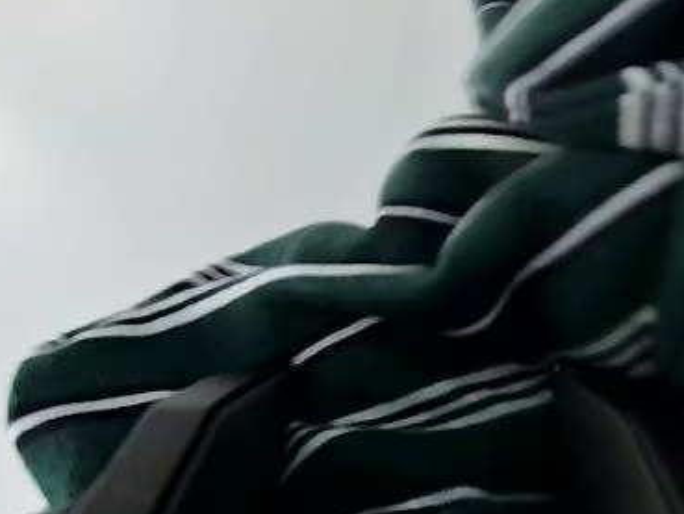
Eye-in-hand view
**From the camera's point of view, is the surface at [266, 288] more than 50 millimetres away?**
yes

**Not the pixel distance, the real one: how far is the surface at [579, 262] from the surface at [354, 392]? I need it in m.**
0.043

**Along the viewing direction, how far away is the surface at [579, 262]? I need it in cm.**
8.8

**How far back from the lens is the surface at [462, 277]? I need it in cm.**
9.3

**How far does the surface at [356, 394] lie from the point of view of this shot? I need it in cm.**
9.5

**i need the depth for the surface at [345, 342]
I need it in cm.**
9.8

